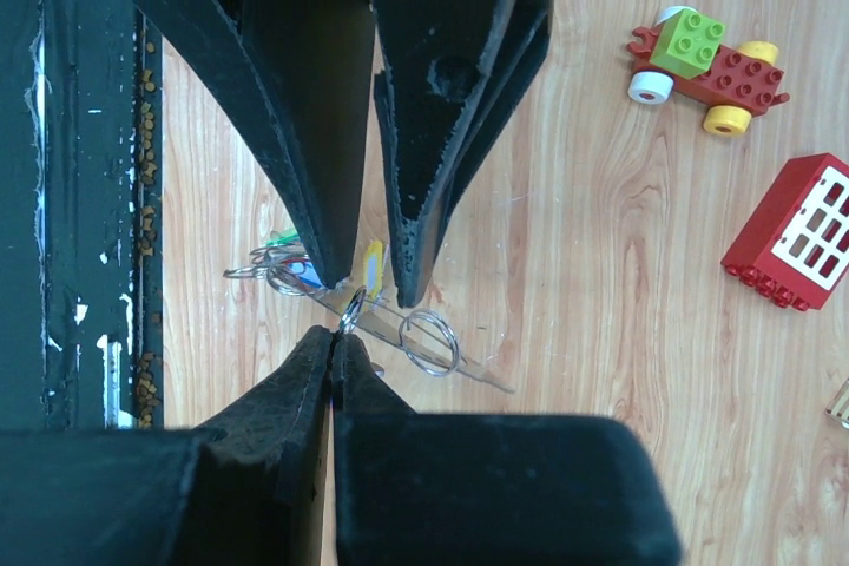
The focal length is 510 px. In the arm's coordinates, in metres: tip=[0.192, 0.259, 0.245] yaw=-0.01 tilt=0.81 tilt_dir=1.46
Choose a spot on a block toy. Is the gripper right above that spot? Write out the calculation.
Block toy: at (790, 254)
Going straight down, the gripper lands at: (316, 282)
Gap right in the image ~ 0.342 m
Gap up in the image ~ 0.019 m
Image right, in the arm's axes = (cos(yaw), sin(yaw)) = (cos(-0.01), sin(-0.01)) = (1.000, -0.010)
Image up, in the arm's axes = (-sin(yaw), cos(yaw)) = (0.010, 1.000)
Move = gap right * image right + gap up * image up = 0.342 * (1.000, -0.010) + 0.019 * (0.010, 1.000) = (0.342, 0.016) m
New position = tip + move = (0.192, 0.259) + (0.342, 0.016) = (0.534, 0.275) m
Distance to move = sqrt(0.342**2 + 0.016**2) = 0.342 m
Lined up (within 0.02 m)? 0.342 >= 0.02, so no
